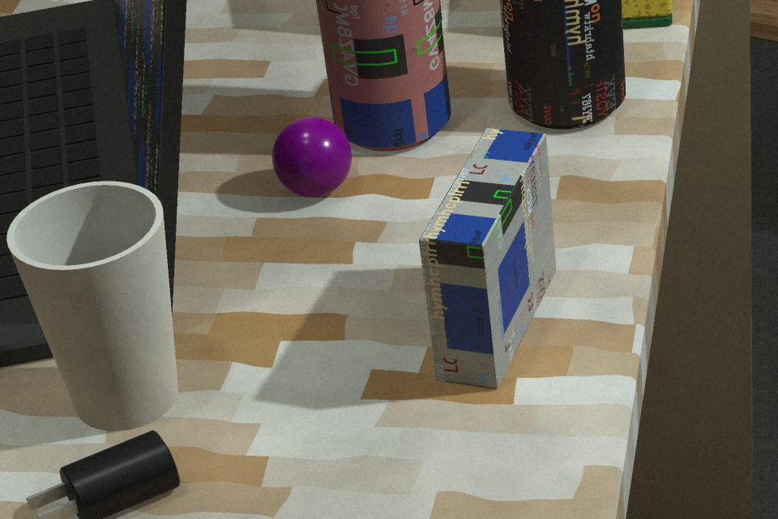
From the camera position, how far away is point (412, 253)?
92.5 centimetres

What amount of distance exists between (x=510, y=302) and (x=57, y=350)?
7.64 inches

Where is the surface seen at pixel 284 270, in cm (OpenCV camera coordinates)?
(-5.0, 0.5, 92.6)

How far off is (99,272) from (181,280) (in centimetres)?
14.7

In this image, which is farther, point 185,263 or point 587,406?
point 185,263

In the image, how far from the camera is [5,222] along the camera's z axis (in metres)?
0.96

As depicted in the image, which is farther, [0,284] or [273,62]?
[273,62]

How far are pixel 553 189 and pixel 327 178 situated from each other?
11.2cm

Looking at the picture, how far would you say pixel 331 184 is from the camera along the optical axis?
0.96 meters

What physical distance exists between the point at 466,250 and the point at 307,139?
0.590ft

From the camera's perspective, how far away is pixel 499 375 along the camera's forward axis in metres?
0.83

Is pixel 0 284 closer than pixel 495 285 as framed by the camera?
No

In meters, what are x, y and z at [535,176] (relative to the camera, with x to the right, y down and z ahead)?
(0.064, -0.036, 0.850)

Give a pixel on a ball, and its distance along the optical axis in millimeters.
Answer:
(311, 156), 949 millimeters

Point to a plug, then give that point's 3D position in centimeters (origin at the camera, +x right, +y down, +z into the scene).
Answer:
(111,480), at (-11.2, 8.9, 78.3)

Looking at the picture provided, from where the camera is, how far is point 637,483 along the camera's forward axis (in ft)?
6.13

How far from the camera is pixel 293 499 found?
2.593ft

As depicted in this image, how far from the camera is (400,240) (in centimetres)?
93.6

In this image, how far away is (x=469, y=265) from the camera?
0.80 m
